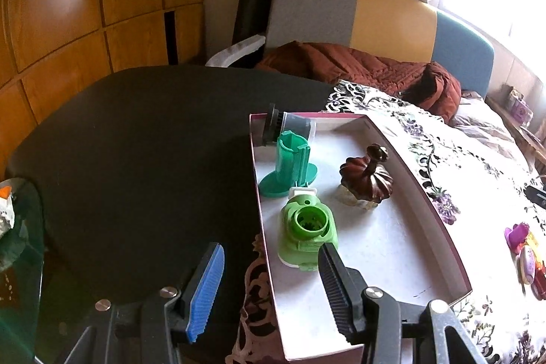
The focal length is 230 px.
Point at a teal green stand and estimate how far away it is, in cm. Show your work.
Location: (295, 170)
Edge pixels: (281, 196), (304, 138)
Apparent span = sqrt((304 - 281)**2 + (196 - 138)**2) = 62 px
Real span ~ 6.6 cm
Depth = focal length * real span / apparent span = 230 * 6.6 / 62 = 24.5 cm
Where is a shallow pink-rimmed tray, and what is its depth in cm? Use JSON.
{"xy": [399, 244], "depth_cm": 21.2}
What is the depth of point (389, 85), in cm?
62.6
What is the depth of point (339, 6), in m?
0.74
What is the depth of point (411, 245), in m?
0.21
